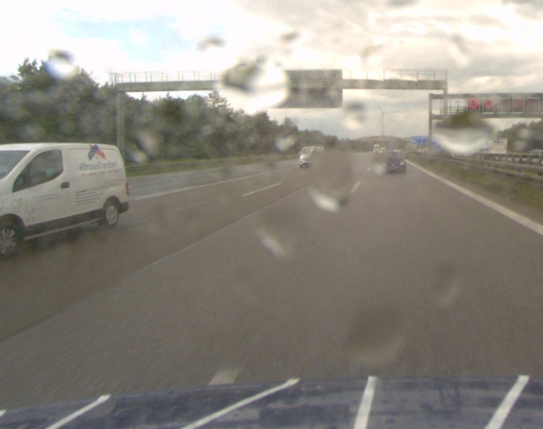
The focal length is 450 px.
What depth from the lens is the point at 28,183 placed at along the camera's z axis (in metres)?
8.36

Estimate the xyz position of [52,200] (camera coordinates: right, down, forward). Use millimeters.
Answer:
(-3610, -309, 8866)

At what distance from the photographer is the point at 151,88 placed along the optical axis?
43096 millimetres

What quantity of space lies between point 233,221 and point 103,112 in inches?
1648

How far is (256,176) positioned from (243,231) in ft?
68.3

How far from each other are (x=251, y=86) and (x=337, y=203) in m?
29.5

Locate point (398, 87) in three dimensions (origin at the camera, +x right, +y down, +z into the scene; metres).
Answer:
(11.32, -11.05, 37.06)

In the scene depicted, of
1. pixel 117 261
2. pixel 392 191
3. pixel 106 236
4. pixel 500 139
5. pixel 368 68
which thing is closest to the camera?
pixel 117 261

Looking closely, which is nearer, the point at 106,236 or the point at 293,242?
the point at 293,242

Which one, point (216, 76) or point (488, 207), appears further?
point (216, 76)

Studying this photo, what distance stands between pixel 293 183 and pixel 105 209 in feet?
42.6

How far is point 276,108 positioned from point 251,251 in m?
35.1

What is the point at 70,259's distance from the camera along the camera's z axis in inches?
329

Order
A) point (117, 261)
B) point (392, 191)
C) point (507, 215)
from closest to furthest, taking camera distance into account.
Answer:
point (117, 261)
point (507, 215)
point (392, 191)

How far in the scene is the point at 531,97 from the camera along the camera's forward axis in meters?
47.0

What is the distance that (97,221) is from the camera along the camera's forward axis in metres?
10.1

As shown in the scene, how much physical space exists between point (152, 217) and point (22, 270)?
523 cm

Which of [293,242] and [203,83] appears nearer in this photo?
[293,242]

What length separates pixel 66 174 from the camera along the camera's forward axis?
9.30m

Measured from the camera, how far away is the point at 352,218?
10.5 m

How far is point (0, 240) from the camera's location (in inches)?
310

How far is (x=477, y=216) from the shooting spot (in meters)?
9.52

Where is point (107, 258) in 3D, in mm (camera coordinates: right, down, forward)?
(-2496, 663, 8253)
